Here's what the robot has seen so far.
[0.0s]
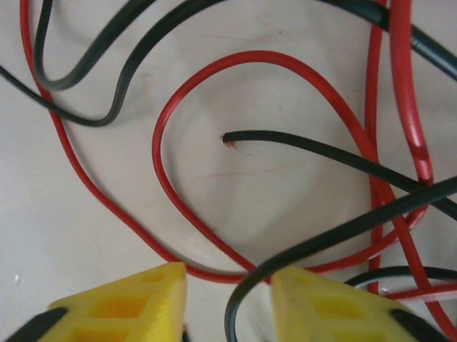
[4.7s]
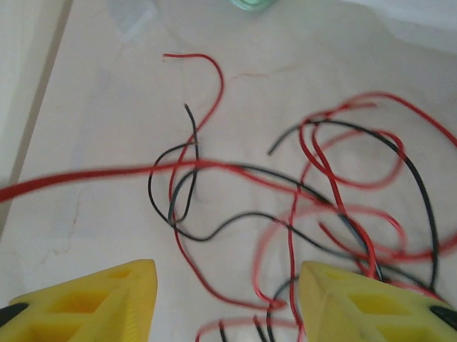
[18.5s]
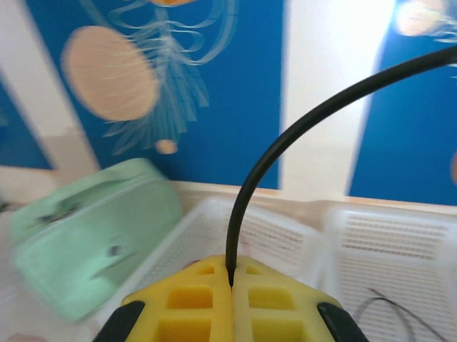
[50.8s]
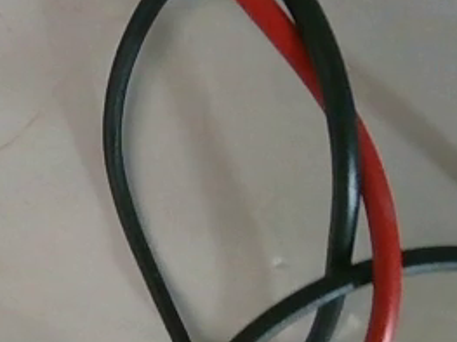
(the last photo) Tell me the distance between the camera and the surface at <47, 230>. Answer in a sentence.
That's 134 mm.
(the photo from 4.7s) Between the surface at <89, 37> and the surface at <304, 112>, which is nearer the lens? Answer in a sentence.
It's the surface at <304, 112>.
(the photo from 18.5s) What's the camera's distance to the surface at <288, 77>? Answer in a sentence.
That's 422 mm.
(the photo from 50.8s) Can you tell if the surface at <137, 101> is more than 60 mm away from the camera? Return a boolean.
true
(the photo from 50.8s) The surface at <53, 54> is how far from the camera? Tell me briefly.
120 mm.
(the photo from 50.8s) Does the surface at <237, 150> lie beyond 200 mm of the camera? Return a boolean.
false
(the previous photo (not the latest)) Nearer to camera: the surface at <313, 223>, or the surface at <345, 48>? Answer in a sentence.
It looks like the surface at <345, 48> is nearer.
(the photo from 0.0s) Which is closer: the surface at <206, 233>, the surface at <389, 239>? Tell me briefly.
Closer: the surface at <389, 239>
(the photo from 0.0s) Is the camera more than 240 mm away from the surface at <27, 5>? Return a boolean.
false
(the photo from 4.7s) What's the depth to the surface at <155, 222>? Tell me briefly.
Estimated at 321 mm.
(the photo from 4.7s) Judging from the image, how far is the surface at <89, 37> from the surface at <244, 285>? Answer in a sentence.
That's roughly 462 mm.
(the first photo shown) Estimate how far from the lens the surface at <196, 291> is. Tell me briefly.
Looks like 120 mm.
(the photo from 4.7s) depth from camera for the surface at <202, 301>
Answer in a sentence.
Its depth is about 272 mm.
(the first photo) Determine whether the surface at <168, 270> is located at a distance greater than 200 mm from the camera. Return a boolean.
false
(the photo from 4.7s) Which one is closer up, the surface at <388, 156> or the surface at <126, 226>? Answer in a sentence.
I'd say the surface at <388, 156>.
